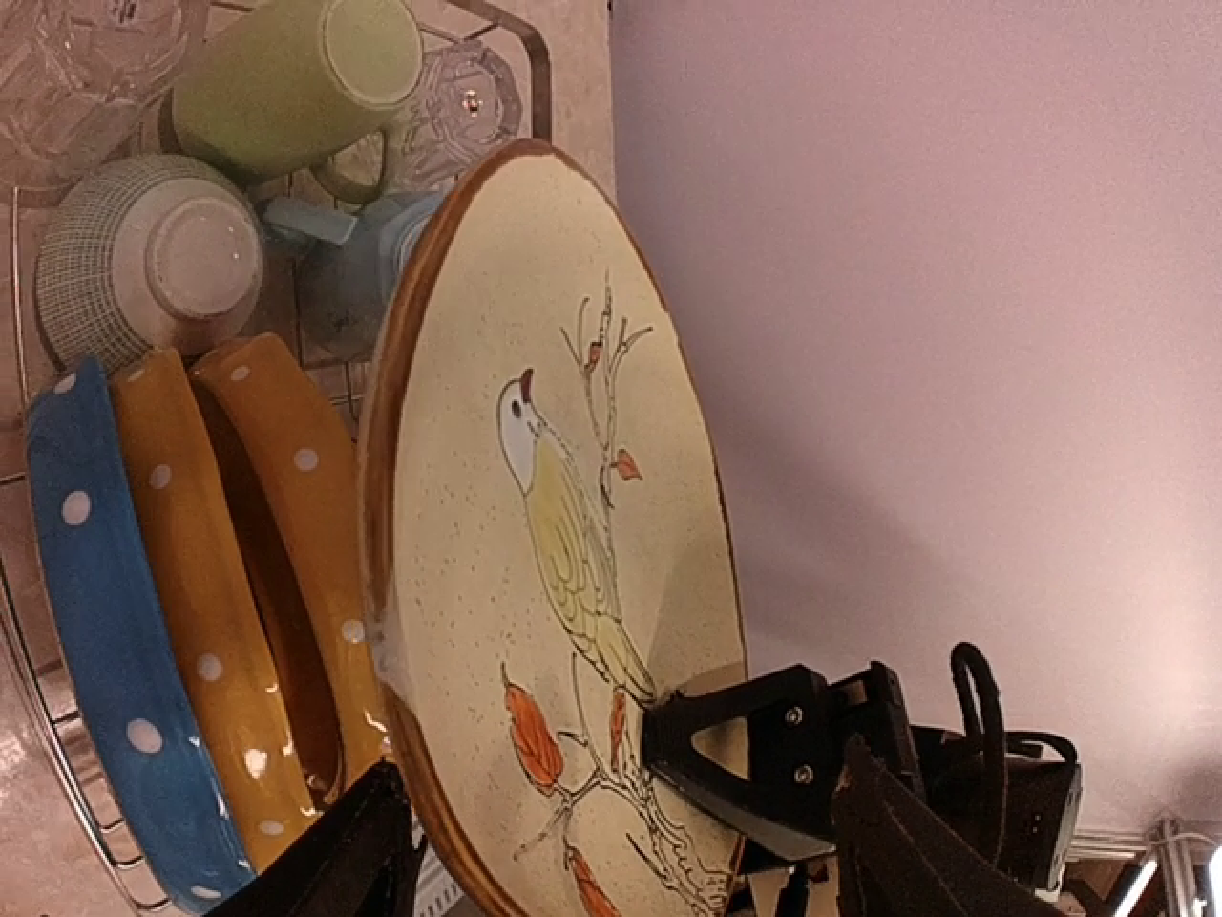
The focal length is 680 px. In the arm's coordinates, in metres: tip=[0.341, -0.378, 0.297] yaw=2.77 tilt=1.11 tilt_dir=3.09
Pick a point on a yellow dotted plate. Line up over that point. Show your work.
Yellow dotted plate: pixel (222, 654)
Where the gripper would land: (518, 761)
Gap right in the picture ~ -0.007 m
Gap up in the picture ~ 0.002 m
Picture right, in the arm's axes = (cos(yaw), sin(yaw)) = (cos(2.77), sin(2.77)) = (-0.932, 0.363)
Picture up, in the arm's axes = (-sin(yaw), cos(yaw)) = (-0.363, -0.932)
Move = gap right * picture right + gap up * picture up = -0.007 * (-0.932, 0.363) + 0.002 * (-0.363, -0.932) = (0.006, -0.004) m
Goal = tip + move = (0.341, -0.378) + (0.006, -0.004) = (0.347, -0.382) m
Length of the move = sqrt(0.006**2 + (-0.004)**2) = 0.007 m
Already lined up (within 0.02 m)? 0.007 < 0.02, so yes
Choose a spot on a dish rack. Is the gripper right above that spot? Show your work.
Dish rack: pixel (44, 658)
Where the gripper would land: (518, 761)
Gap right in the picture ~ -0.015 m
Gap up in the picture ~ -0.055 m, after correcting for the viewing angle (in raw pixels, the point is above the landing spot)
Picture right, in the arm's axes = (cos(yaw), sin(yaw)) = (cos(2.77), sin(2.77)) = (-0.932, 0.363)
Picture up, in the arm's axes = (-sin(yaw), cos(yaw)) = (-0.363, -0.932)
Move = gap right * picture right + gap up * picture up = -0.015 * (-0.932, 0.363) + (-0.055) * (-0.363, -0.932) = (0.034, 0.046) m
Goal = tip + move = (0.341, -0.378) + (0.034, 0.046) = (0.375, -0.332) m
Length of the move = sqrt(0.034**2 + 0.046**2) = 0.057 m
Lined up (within 0.02 m)? 0.057 >= 0.02, so no
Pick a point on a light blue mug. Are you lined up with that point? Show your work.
Light blue mug: pixel (354, 262)
Where the gripper would land: (518, 761)
Gap right in the picture ~ 0.116 m, after correcting for the viewing angle (in raw pixels, the point is left of the landing spot)
Gap up in the picture ~ 0.105 m
Picture right, in the arm's axes = (cos(yaw), sin(yaw)) = (cos(2.77), sin(2.77)) = (-0.932, 0.363)
Picture up, in the arm's axes = (-sin(yaw), cos(yaw)) = (-0.363, -0.932)
Move = gap right * picture right + gap up * picture up = 0.116 * (-0.932, 0.363) + 0.105 * (-0.363, -0.932) = (-0.146, -0.056) m
Goal = tip + move = (0.341, -0.378) + (-0.146, -0.056) = (0.195, -0.434) m
Length of the move = sqrt((-0.146)**2 + (-0.056)**2) = 0.156 m
Lined up (within 0.02 m)? 0.156 >= 0.02, so no
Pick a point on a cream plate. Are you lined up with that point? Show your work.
Cream plate: pixel (545, 545)
Where the gripper would land: (518, 761)
Gap right in the picture ~ 0.033 m
Gap up in the picture ~ 0.027 m
Picture right, in the arm's axes = (cos(yaw), sin(yaw)) = (cos(2.77), sin(2.77)) = (-0.932, 0.363)
Picture up, in the arm's axes = (-sin(yaw), cos(yaw)) = (-0.363, -0.932)
Move = gap right * picture right + gap up * picture up = 0.033 * (-0.932, 0.363) + 0.027 * (-0.363, -0.932) = (-0.041, -0.013) m
Goal = tip + move = (0.341, -0.378) + (-0.041, -0.013) = (0.300, -0.391) m
Length of the move = sqrt((-0.041)**2 + (-0.013)**2) = 0.043 m
Lined up (within 0.02 m)? 0.043 >= 0.02, so no
